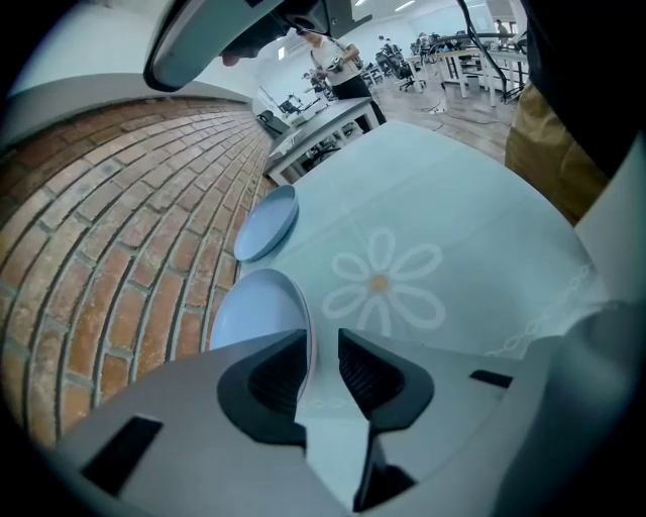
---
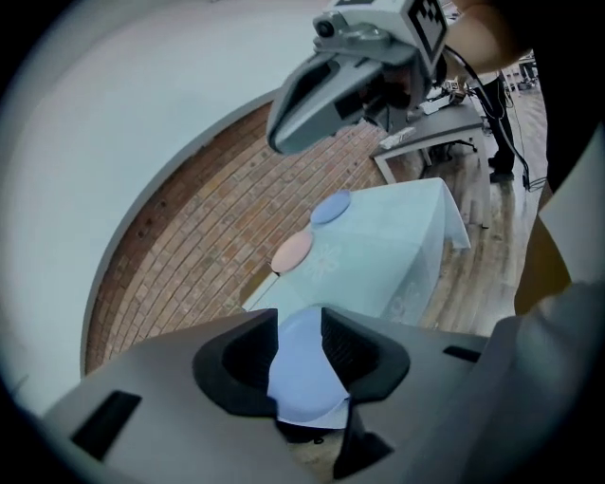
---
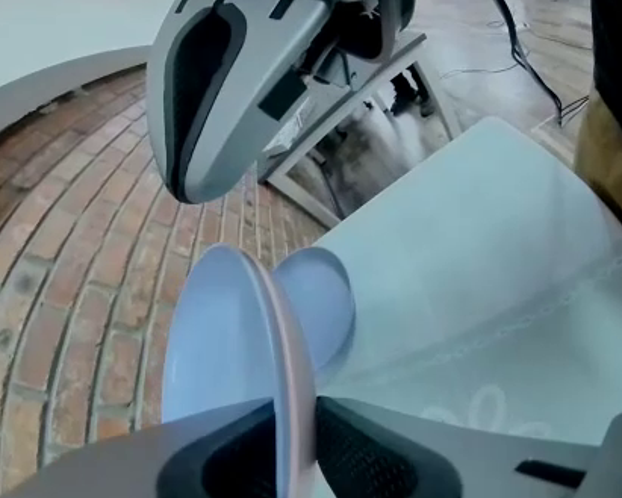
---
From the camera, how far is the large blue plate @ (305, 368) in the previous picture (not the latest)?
approximately 27.3 cm

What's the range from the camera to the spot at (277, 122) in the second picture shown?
approximately 9.3 cm

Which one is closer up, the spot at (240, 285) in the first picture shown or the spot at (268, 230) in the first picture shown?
the spot at (240, 285) in the first picture shown

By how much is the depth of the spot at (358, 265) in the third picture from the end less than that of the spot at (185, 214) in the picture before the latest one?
38.3 cm

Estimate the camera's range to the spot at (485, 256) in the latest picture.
approximately 27.1 cm

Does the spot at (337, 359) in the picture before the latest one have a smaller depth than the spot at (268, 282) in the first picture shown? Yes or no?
yes

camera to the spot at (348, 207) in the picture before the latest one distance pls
approximately 66.9 cm

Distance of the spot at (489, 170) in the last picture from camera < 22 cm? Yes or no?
no

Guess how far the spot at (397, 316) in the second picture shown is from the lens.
approximately 29.3 cm

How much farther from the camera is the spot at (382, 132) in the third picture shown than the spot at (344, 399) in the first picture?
170.7 cm

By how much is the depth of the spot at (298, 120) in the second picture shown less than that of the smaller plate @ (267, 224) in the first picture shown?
36.4 cm

